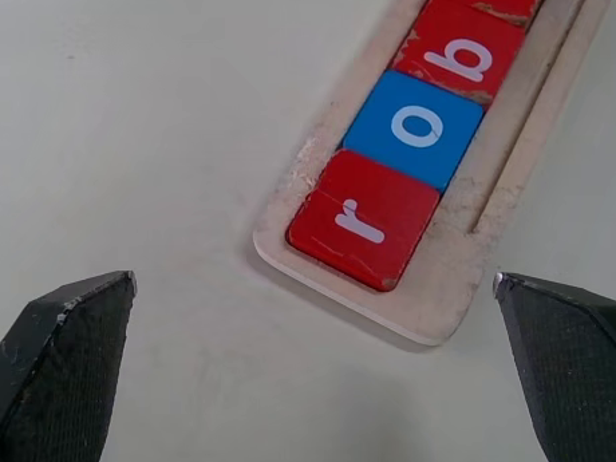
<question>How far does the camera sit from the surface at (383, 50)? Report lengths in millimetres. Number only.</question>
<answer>170</answer>
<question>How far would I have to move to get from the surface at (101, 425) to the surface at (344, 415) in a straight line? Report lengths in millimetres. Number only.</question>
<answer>66</answer>
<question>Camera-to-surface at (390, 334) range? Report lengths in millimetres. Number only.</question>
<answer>138</answer>
